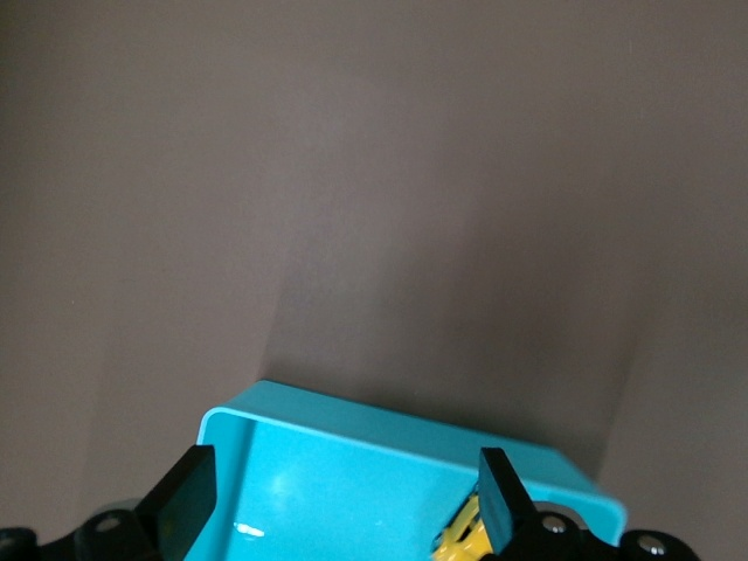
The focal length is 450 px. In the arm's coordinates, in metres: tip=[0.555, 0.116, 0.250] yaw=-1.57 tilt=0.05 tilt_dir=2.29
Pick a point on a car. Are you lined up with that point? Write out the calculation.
Car: pixel (466, 535)
Where the gripper would land: (377, 319)
Error right in the image ≈ 0.078 m
Error up in the image ≈ -0.188 m
Image right, in the arm's axes = (cos(yaw), sin(yaw)) = (cos(-1.57), sin(-1.57)) = (0.001, -1.000)
Image up, in the arm's axes = (-sin(yaw), cos(yaw)) = (1.000, 0.001)
Move = error right × image right + error up × image up = 0.078 × (0.001, -1.000) + (-0.188) × (1.000, 0.001) = (-0.188, -0.078) m
Target = tip + move = (0.555, 0.116) + (-0.188, -0.078) = (0.367, 0.038) m
Distance to move = √((-0.188)² + (-0.078)²) = 0.204 m
Lined up (within 0.02 m)? 0.204 ≥ 0.02, so no
